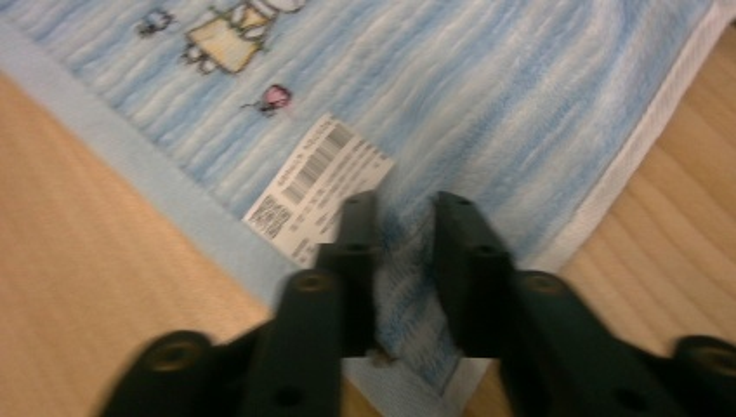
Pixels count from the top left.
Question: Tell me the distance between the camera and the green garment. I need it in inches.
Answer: green garment not found

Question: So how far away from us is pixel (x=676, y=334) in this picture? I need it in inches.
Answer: 4.4

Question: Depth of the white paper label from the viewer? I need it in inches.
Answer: 4.4

